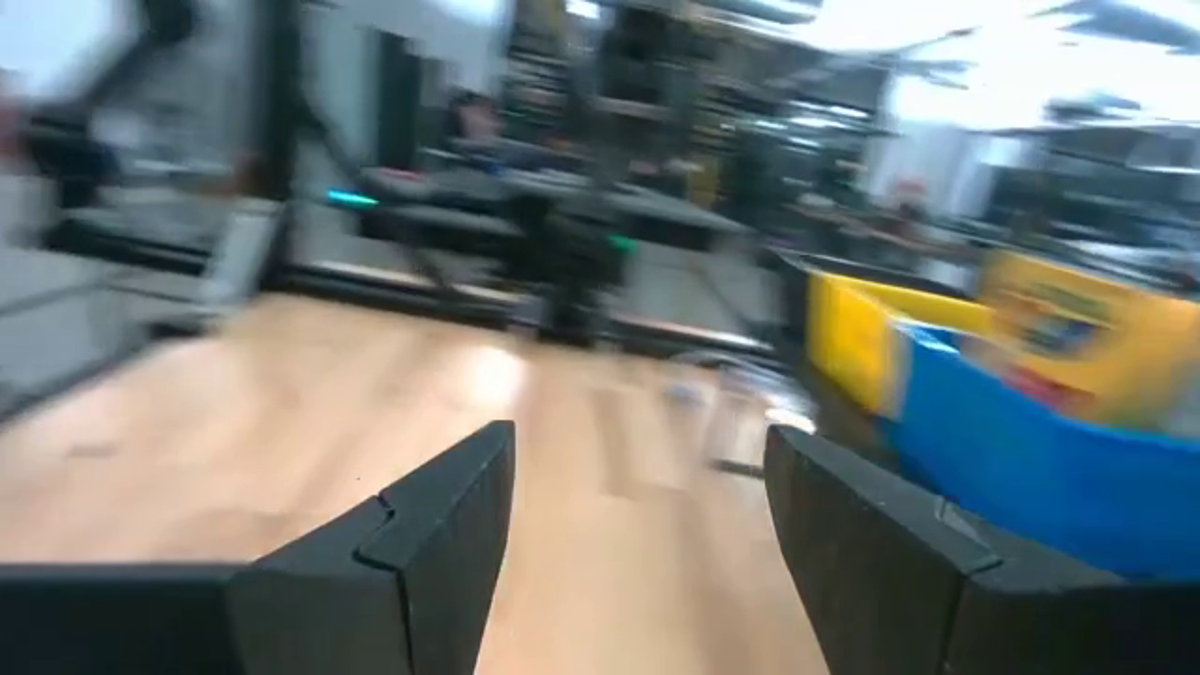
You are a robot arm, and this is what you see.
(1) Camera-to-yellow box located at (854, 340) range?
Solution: Around 35.3 centimeters
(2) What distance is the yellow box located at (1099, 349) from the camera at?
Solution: Around 21.7 centimeters
